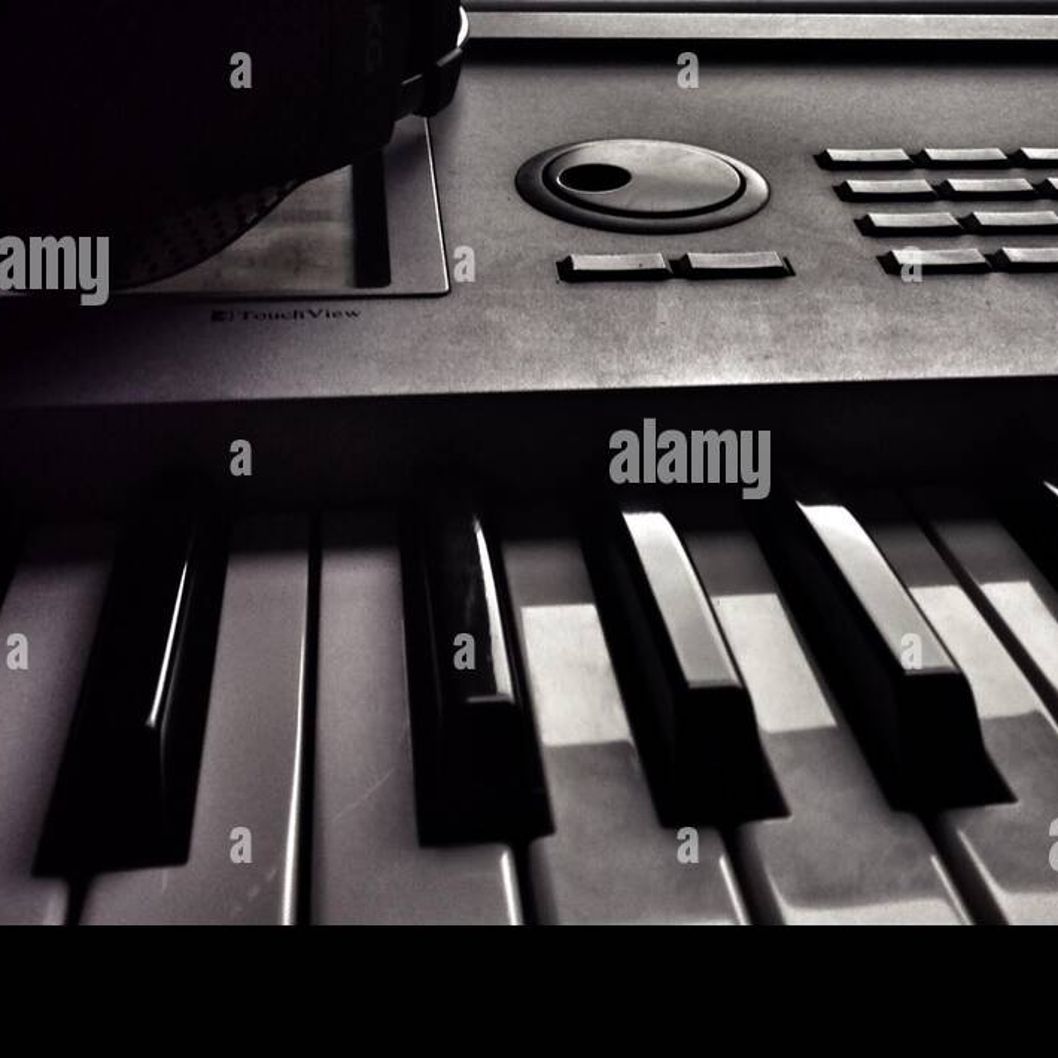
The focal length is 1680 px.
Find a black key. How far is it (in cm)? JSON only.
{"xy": [140, 704], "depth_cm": 18.9}
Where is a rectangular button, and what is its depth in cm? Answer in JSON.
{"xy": [735, 265], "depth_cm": 26.4}
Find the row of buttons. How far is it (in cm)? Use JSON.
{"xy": [1014, 221], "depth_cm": 27.9}
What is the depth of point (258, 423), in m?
0.232
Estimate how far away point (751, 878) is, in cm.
17.9
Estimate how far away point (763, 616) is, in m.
0.223
